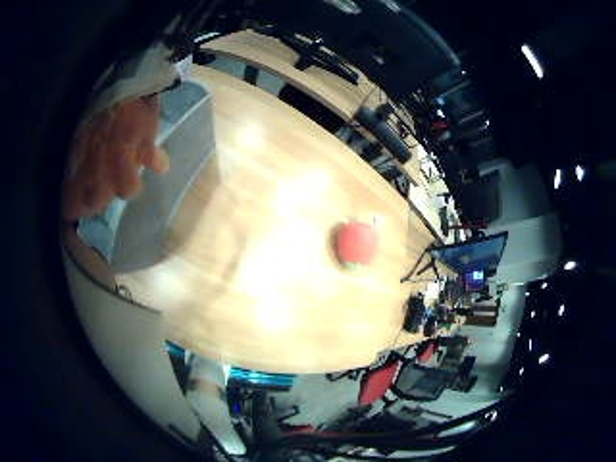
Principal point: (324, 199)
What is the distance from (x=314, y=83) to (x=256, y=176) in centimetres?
42.1

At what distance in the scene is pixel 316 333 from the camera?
32.2 centimetres

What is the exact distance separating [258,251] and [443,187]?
169.2 centimetres

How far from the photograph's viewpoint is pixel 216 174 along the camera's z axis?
29.0cm

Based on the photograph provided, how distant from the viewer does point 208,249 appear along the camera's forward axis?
25.5 centimetres

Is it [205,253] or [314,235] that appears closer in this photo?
[205,253]

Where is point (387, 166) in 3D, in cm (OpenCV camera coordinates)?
(66.5, -43.9, 133.4)

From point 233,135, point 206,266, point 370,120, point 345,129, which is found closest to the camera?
point 206,266

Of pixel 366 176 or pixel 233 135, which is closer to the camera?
pixel 233 135

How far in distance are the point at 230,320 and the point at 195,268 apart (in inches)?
5.44

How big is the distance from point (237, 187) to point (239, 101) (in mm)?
295

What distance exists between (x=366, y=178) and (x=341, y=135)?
4.577ft

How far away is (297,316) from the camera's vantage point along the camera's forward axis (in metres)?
0.31

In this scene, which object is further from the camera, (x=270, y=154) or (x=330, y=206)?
(x=330, y=206)

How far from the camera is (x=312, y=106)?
74.0 centimetres

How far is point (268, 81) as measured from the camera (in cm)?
143.8

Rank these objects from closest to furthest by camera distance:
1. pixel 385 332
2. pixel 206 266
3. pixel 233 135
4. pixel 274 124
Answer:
pixel 206 266
pixel 233 135
pixel 274 124
pixel 385 332

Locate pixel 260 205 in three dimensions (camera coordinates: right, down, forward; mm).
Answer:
(-144, -13, 331)

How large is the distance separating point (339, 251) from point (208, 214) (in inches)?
12.91

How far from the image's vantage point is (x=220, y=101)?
1.023ft

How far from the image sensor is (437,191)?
3.490ft

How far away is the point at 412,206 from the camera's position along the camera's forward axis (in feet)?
2.58

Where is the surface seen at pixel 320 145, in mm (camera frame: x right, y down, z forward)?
(-3, -216, 455)
